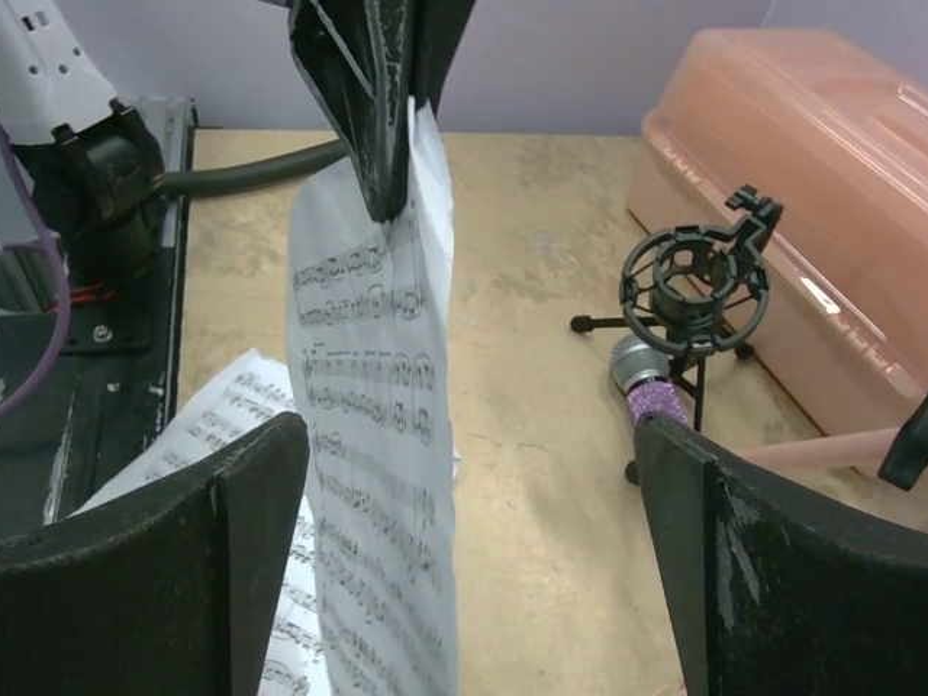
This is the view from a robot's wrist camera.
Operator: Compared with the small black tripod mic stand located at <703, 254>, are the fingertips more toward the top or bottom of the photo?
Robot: Bottom
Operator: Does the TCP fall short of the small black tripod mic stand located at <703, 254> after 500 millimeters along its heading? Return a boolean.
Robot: False
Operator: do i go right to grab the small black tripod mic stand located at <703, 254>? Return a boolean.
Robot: True
